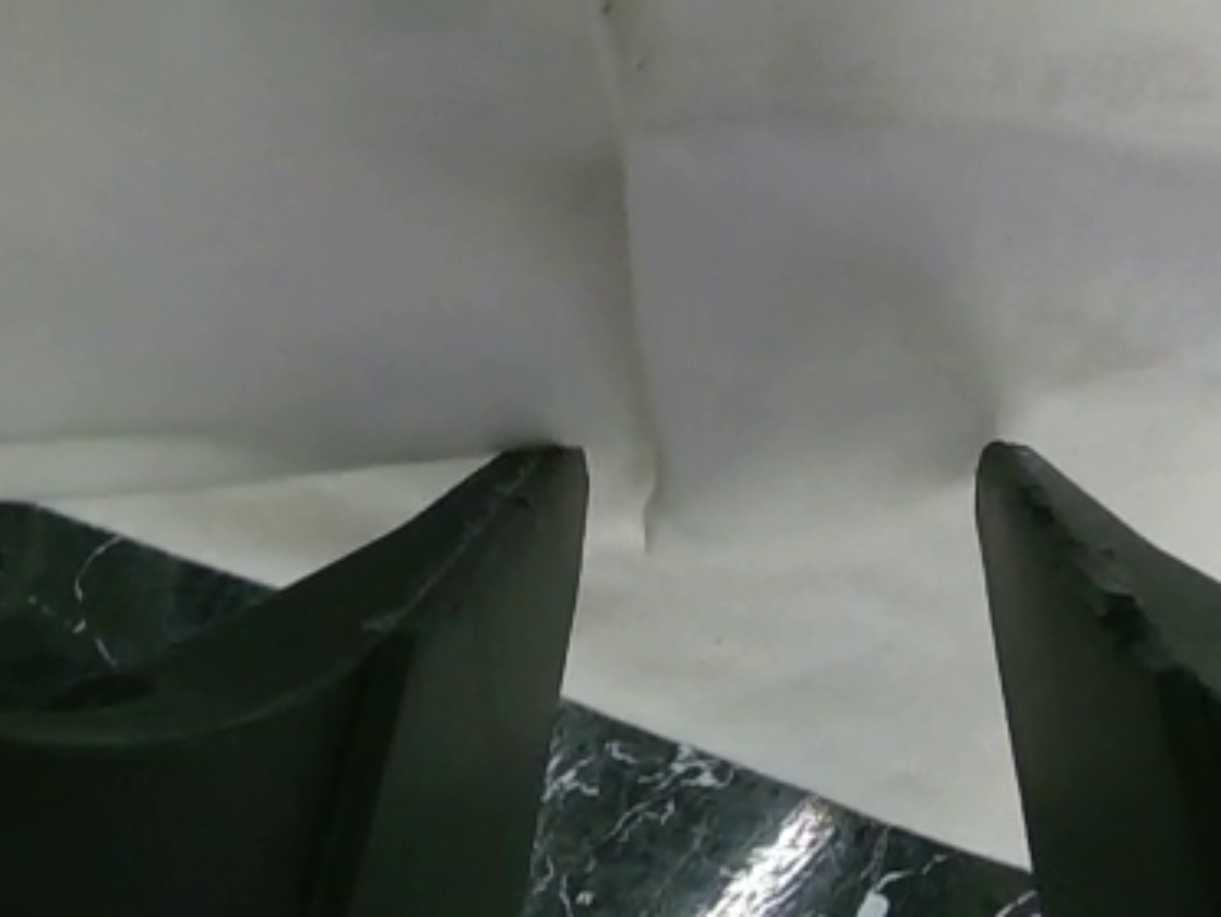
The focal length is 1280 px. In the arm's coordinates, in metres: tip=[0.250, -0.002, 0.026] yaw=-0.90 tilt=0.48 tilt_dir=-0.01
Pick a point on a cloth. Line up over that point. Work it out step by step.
Cloth: at (780, 14)
Spot straight below the gripper: (775, 467)
Error right in the image: about 0.001 m
Error up in the image: about 0.054 m
Image right, in the arm's axes = (cos(yaw), sin(yaw)) = (cos(-0.90), sin(-0.90)) = (0.622, -0.783)
Image up, in the arm's axes = (-sin(yaw), cos(yaw)) = (0.783, 0.622)
Move = error right * image right + error up * image up = 0.001 * (0.622, -0.783) + 0.054 * (0.783, 0.622) = (0.043, 0.033) m
New position = tip + move = (0.250, -0.002) + (0.043, 0.033) = (0.293, 0.031) m
Distance to move = sqrt(0.043^2 + 0.033^2) = 0.054 m
Already lined up (within 0.02 m)? 0.054 >= 0.02, so no
